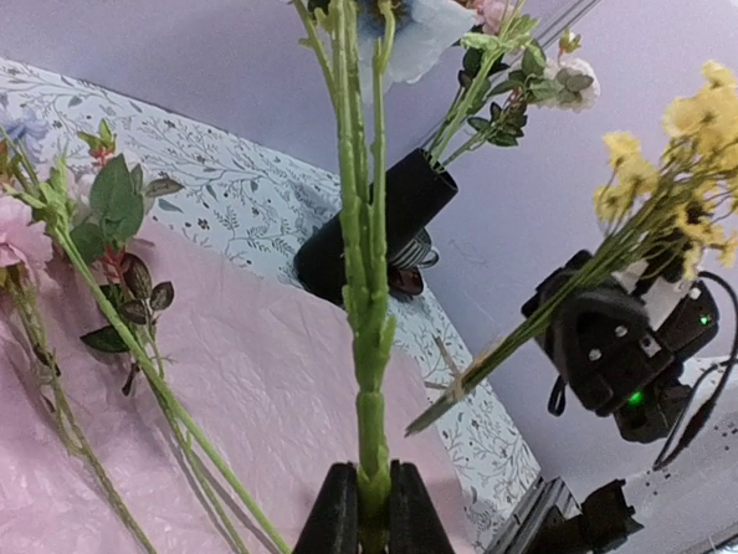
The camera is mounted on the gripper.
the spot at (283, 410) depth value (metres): 0.36
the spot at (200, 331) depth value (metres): 0.35
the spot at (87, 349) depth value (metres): 0.26
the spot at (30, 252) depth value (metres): 0.22
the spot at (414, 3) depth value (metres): 0.13
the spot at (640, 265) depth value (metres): 0.22
